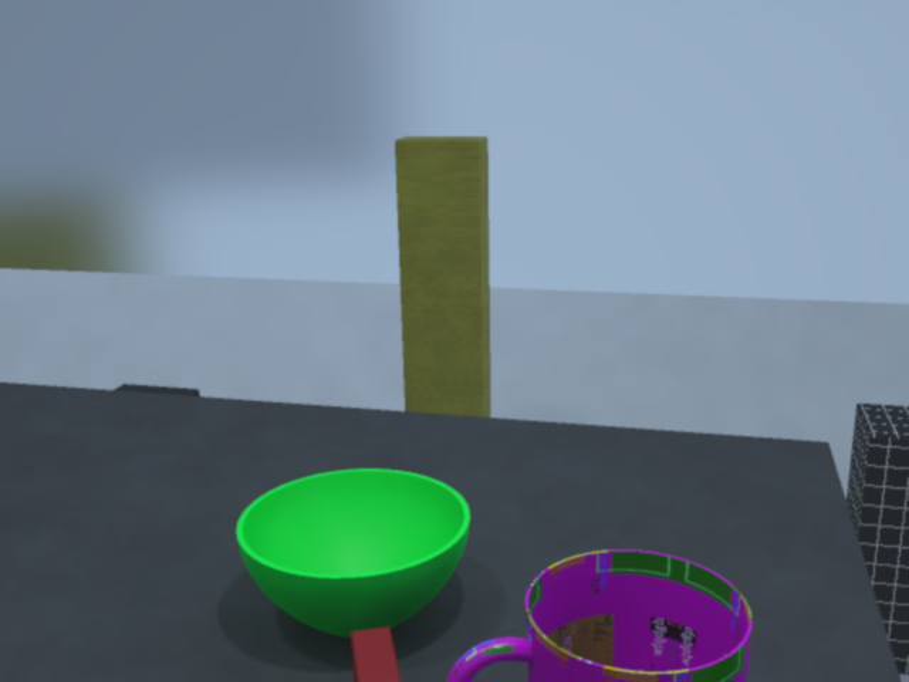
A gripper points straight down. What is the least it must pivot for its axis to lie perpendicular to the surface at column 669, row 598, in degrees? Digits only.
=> 88
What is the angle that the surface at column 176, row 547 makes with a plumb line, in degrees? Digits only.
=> 90
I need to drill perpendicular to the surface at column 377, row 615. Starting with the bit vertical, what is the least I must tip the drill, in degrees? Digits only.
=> 57
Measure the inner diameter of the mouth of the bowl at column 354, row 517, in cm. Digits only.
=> 12.8
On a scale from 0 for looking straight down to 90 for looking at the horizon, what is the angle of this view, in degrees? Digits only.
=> 73
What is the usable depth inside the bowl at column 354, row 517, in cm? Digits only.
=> 5.8
